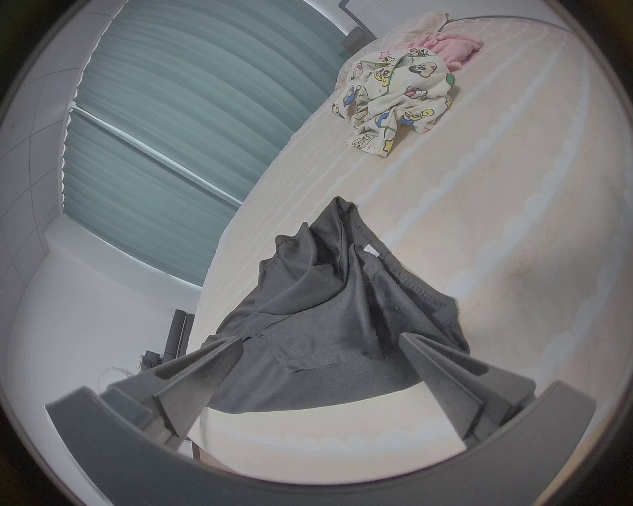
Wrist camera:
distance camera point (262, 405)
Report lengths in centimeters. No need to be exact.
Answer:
Point (262, 405) is at a depth of 16 centimeters.
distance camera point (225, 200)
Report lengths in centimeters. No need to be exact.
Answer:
Point (225, 200) is at a depth of 155 centimeters.
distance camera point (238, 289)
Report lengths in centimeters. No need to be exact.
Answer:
Point (238, 289) is at a depth of 43 centimeters.
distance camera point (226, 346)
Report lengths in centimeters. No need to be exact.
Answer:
Point (226, 346) is at a depth of 7 centimeters.
